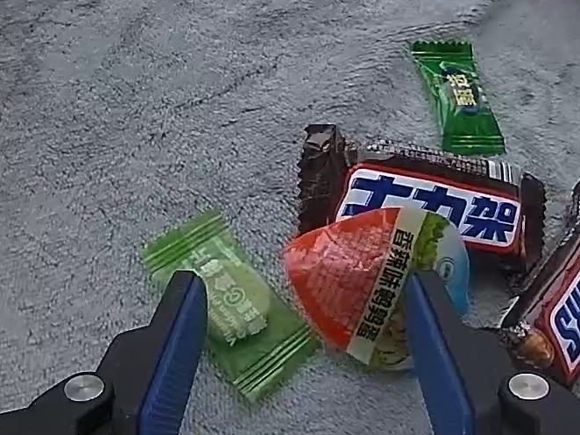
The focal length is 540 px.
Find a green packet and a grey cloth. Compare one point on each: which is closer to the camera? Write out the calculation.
Green packet: at (260, 340), depth ≈ 12.9 cm
Grey cloth: at (89, 16), depth ≈ 17.8 cm
Compare the depths: 12.9 < 17.8
Closer: green packet
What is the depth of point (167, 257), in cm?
13.4
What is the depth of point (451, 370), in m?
0.082
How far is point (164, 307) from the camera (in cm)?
10.0
